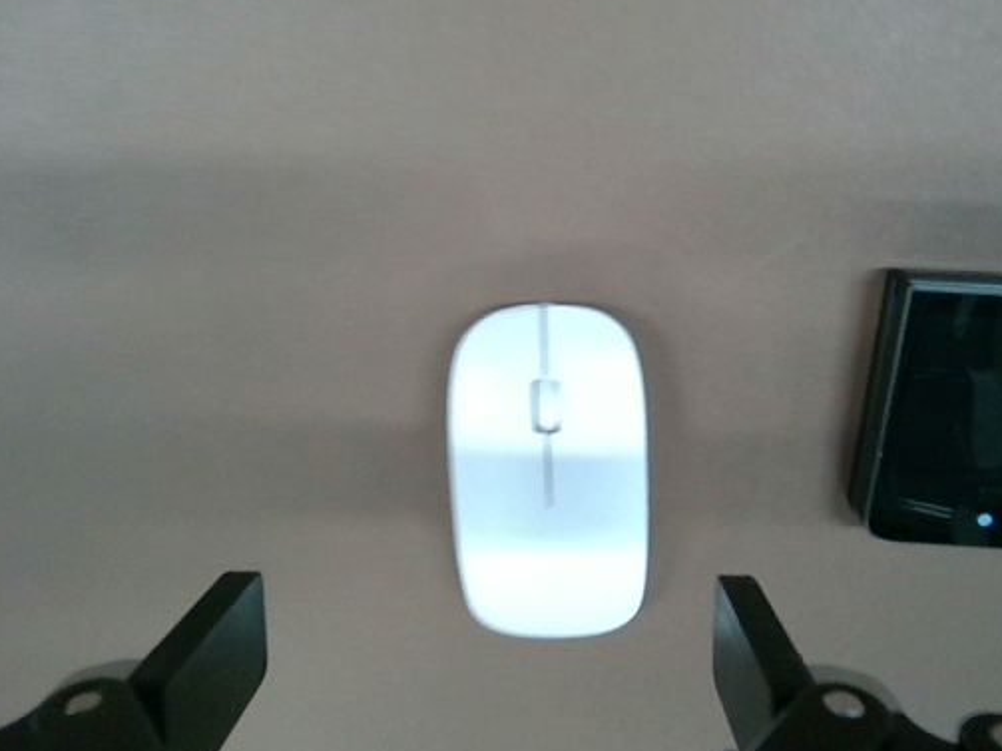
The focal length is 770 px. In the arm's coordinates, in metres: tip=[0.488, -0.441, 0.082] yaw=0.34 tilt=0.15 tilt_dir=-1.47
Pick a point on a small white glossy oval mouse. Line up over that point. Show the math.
Small white glossy oval mouse: pixel (546, 469)
Going straight down, the gripper lands at: (510, 490)
Error right in the picture: about 0.010 m
Error up in the picture: about 0.007 m
Picture right, in the arm's axes = (cos(yaw), sin(yaw)) = (cos(0.34), sin(0.34)) = (0.943, 0.333)
Picture up, in the arm's axes = (-sin(yaw), cos(yaw)) = (-0.333, 0.943)
Move = error right * picture right + error up * picture up = 0.010 * (0.943, 0.333) + 0.007 * (-0.333, 0.943) = (0.007, 0.010) m
Target = tip + move = (0.488, -0.441) + (0.007, 0.010) = (0.495, -0.431) m
Distance to move = sqrt(0.007^2 + 0.010^2) = 0.012 m
Lined up before moving (within 0.02 m)? 0.012 < 0.02, so yes
